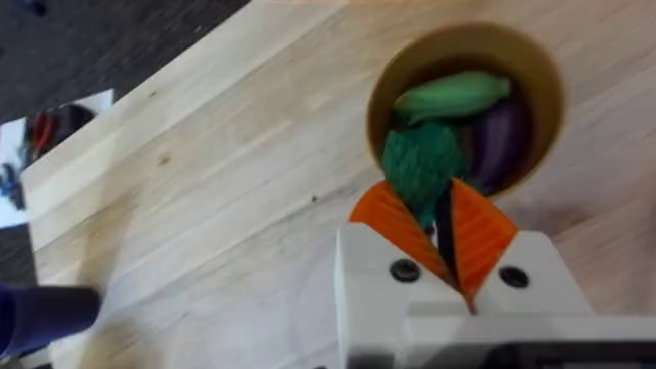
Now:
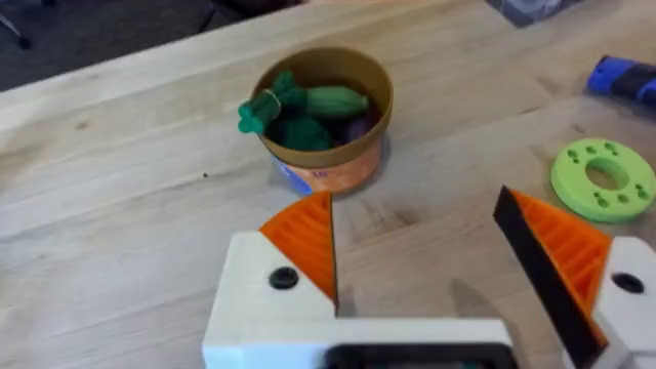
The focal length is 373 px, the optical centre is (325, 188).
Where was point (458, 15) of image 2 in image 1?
out of view
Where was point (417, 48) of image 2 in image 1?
out of view
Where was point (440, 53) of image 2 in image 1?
out of view
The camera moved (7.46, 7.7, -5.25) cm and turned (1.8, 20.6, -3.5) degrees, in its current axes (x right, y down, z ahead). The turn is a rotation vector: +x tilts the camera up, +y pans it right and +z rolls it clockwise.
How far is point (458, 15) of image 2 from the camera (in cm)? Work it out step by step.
Match in image 1: out of view, so can't triangulate
Estimated depth ≈ 48.7 cm
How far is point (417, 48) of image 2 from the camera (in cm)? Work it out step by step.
Match in image 1: out of view, so can't triangulate
Estimated depth ≈ 47.1 cm
